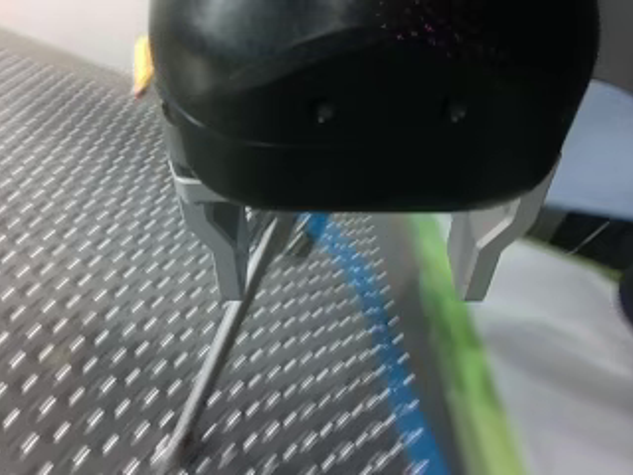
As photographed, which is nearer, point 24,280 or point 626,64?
point 24,280

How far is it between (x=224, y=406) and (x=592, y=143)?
2.527 feet

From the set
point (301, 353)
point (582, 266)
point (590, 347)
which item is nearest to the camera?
point (301, 353)

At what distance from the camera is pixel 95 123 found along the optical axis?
502 mm

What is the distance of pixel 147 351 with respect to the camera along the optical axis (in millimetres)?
298

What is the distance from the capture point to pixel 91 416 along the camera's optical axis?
252 mm

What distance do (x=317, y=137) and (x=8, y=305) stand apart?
0.838ft

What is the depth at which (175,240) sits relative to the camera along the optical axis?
0.396 meters

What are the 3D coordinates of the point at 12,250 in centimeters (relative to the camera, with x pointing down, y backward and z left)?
(0.7, -32.1, 16.3)

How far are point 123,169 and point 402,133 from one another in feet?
1.325

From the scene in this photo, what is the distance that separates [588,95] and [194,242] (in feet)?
2.878

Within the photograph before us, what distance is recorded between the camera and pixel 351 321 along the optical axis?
399 mm

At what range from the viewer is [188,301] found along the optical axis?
34.5 cm

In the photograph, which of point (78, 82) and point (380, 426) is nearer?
point (380, 426)

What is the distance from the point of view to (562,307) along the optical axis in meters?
0.590

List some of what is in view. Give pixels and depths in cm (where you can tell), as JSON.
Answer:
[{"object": "thin post", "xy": [222, 347], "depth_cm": 23.3}, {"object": "blue cable", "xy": [370, 305]}]

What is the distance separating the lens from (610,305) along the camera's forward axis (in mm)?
657

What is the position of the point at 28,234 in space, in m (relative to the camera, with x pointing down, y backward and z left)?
(-0.002, -0.339, 0.163)
